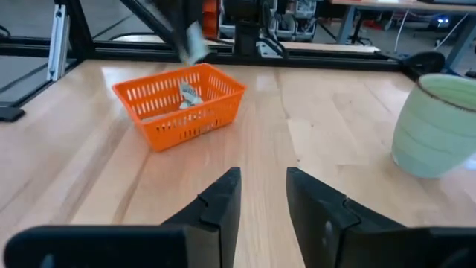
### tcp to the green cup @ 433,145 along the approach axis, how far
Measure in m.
0.139m

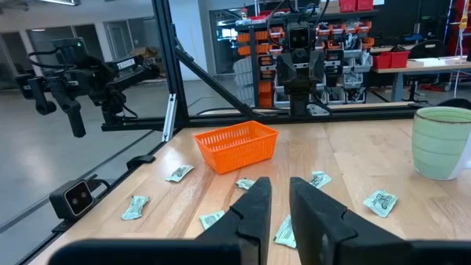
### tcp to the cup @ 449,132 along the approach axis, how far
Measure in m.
0.255m

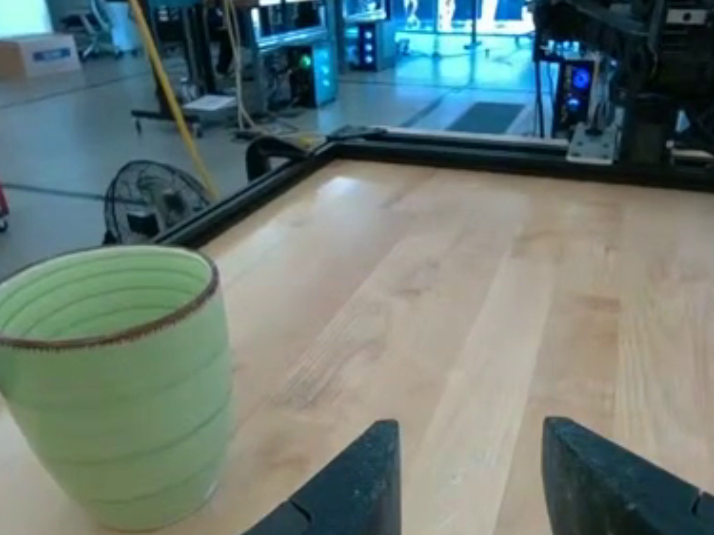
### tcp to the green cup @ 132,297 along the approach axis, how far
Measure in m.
0.167m

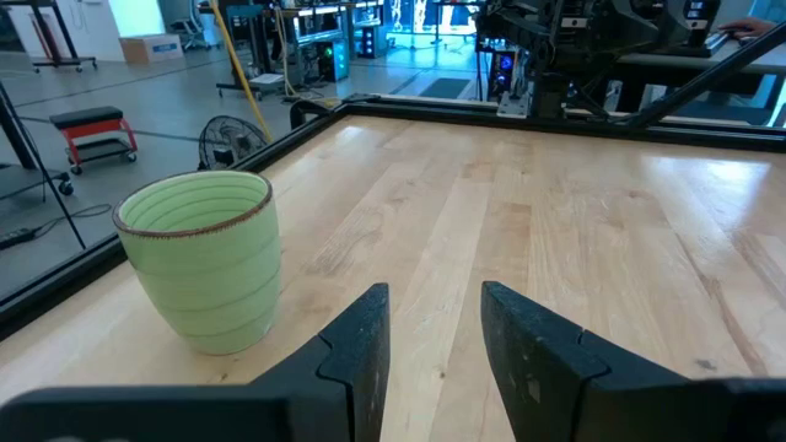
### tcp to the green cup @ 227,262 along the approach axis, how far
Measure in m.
0.104m

